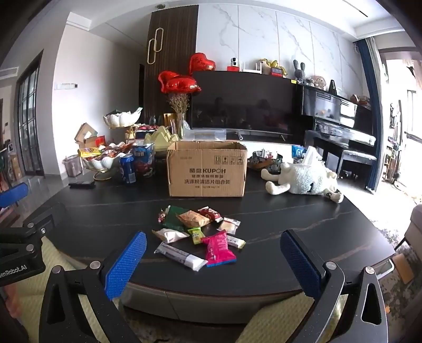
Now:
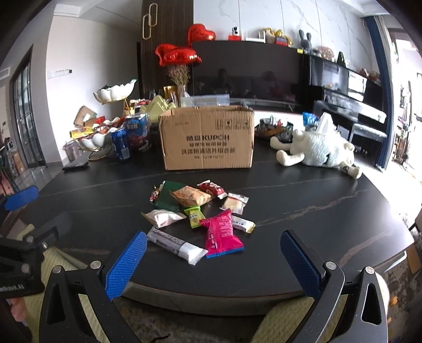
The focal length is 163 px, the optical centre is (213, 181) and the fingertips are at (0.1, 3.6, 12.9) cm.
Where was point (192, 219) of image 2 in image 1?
[194, 237]
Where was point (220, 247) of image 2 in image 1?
[218, 258]
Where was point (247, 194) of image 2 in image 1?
[239, 218]
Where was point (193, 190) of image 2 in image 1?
[195, 214]
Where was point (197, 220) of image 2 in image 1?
[198, 238]
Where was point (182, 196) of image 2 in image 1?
[187, 218]
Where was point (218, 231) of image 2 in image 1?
[216, 246]
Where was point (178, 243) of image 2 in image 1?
[184, 254]
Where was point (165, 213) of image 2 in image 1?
[172, 231]
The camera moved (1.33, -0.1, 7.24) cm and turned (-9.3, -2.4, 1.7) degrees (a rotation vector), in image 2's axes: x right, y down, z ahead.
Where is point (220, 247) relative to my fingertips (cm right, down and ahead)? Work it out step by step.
Same point in image 1: (218, 258)
Lens distortion: too large to triangulate
Depth ≈ 22.8 cm
Right of the camera ≈ 1.0 cm
Down from the camera ≈ 9.7 cm
From the fingertips = (right, down, depth) − fingertips = (1.0, 9.7, 22.8) − (0.1, 3.6, 12.9) = (0.9, 6.1, 9.9) cm
Is that point where the fingertips would close? no
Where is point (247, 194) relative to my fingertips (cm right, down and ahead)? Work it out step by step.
Same point in image 1: (239, 218)
Lens distortion: small
With the camera's turn undone = (239, 218) rotated by (9.3, 2.4, -1.7) degrees = (246, 190)
Disparity in y = 190 − 194 = -4 px, too small to triangulate
Depth ≈ 34.9 cm
Right of the camera ≈ 7.5 cm
Down from the camera ≈ 2.7 cm
From the fingertips = (right, down, depth) − fingertips = (7.5, 2.7, 34.9) − (0.1, 3.6, 12.9) = (7.4, -0.9, 22.0) cm
Is that point where the fingertips would close? no
